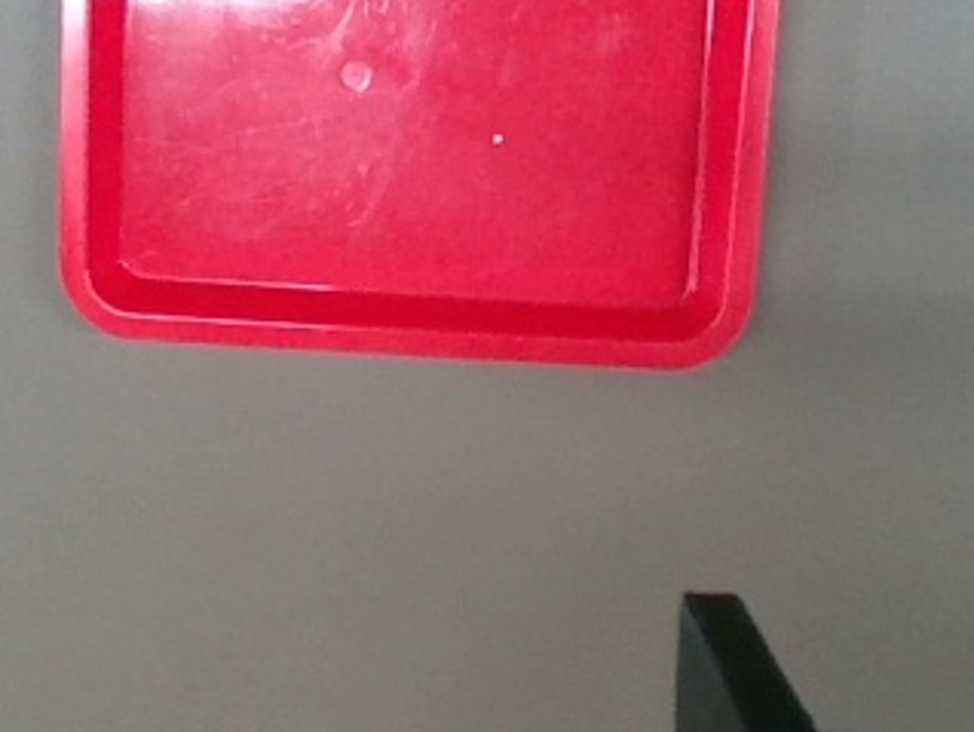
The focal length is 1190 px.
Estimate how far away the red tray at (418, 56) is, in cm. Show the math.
Actual size ≈ 33.1 cm
Edge pixels: (62, 56), (769, 87)
Apparent size = √((769 − 62)² + (87 − 56)²) = 708 px
Depth = focal length × actual size / apparent size = 1190 × 33.1 / 708 = 55.6 cm
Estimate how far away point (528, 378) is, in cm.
60.6
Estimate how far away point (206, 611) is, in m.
0.628
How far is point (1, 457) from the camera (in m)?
0.618
